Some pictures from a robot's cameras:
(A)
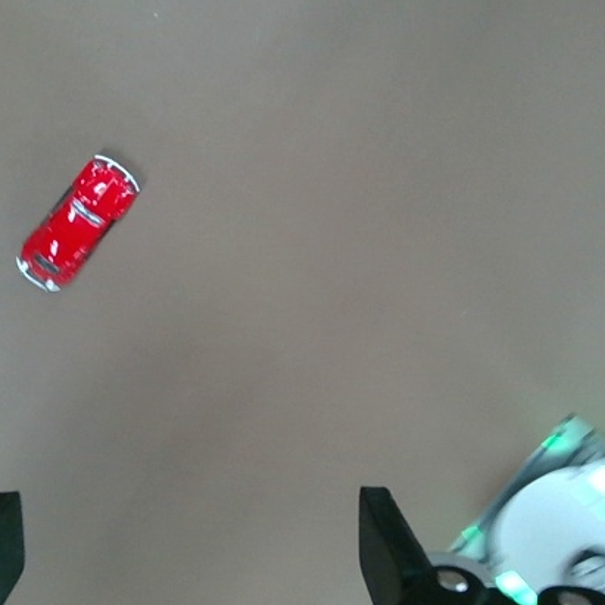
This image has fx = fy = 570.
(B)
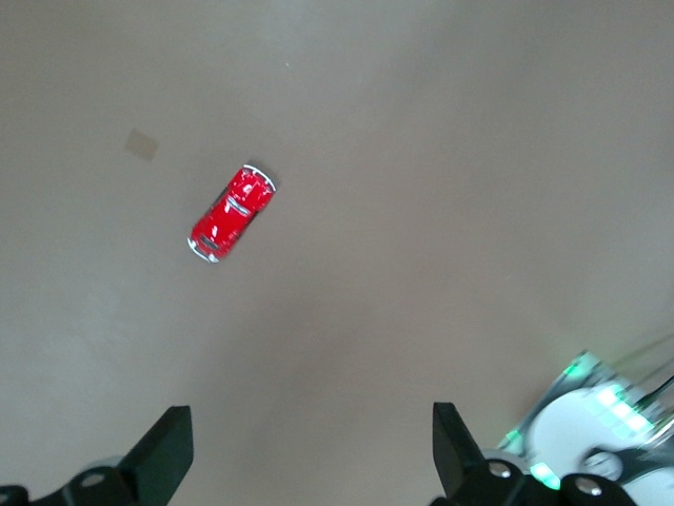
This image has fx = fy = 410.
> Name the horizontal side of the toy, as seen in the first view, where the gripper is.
right
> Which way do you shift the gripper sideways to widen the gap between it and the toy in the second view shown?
right
